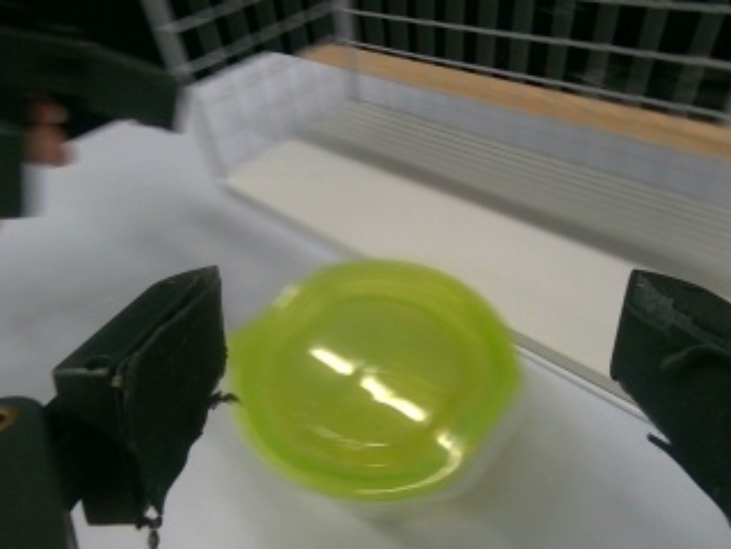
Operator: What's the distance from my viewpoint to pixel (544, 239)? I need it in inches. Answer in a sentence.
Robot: Seen from the camera, pixel (544, 239) lies at a depth of 11.6 inches.
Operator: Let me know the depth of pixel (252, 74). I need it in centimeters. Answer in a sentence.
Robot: Looking through the camera, pixel (252, 74) is about 57.1 centimeters away.
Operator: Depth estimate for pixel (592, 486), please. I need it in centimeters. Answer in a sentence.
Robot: From where the picture was taken, pixel (592, 486) is about 20.3 centimeters away.
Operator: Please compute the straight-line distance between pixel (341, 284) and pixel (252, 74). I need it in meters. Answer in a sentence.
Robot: distance from pixel (341, 284) to pixel (252, 74) is roughly 0.441 meters
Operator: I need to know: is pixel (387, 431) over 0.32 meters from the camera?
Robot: No
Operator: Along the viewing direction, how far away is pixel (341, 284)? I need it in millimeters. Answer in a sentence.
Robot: The z-distance from the camera to pixel (341, 284) is 217 millimeters.
